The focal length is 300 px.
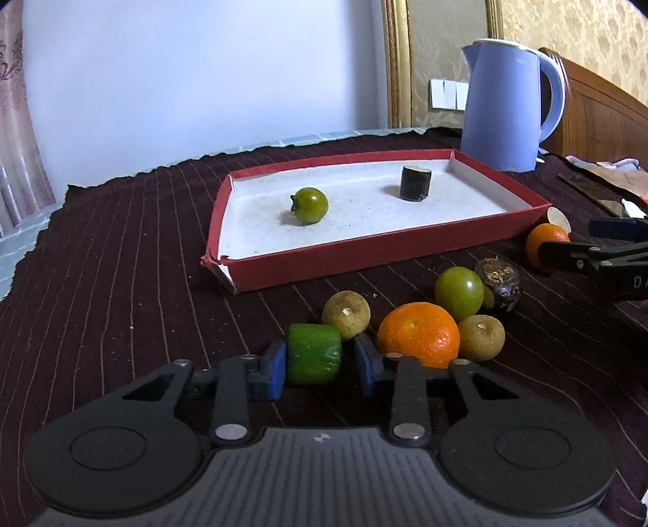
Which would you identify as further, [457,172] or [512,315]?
[457,172]

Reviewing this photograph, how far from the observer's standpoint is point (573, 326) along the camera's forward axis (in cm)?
15.7

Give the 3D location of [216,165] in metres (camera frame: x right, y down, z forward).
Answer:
(-0.187, -0.185, 0.493)

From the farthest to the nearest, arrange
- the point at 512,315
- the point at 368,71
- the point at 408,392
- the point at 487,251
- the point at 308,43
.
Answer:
the point at 368,71
the point at 308,43
the point at 487,251
the point at 512,315
the point at 408,392

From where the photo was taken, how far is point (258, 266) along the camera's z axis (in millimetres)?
196

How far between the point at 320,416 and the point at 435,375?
68mm

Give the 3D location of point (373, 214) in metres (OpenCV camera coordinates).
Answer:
(0.052, -0.055, 0.297)

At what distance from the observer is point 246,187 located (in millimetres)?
343

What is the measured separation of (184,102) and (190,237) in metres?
0.71

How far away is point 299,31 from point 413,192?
71.6 centimetres

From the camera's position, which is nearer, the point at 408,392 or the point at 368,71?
the point at 408,392

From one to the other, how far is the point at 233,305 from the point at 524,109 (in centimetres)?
50.7

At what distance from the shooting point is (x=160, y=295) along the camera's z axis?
0.705ft

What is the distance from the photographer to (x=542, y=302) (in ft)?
0.59

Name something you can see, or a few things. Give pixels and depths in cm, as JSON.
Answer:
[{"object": "small green tomato", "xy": [309, 204], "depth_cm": 27.3}, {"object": "brown longan", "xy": [346, 314], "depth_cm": 16.2}, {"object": "green cucumber chunk", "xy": [314, 354], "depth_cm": 13.2}, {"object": "dark dried fruit", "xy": [499, 282], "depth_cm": 17.3}, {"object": "dark striped cloth", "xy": [121, 283], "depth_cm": 22.9}, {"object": "red tray", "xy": [405, 247], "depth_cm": 22.1}]

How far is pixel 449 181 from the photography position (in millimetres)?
362

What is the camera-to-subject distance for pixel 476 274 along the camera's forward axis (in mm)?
173

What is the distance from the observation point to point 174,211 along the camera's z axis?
1.132 ft
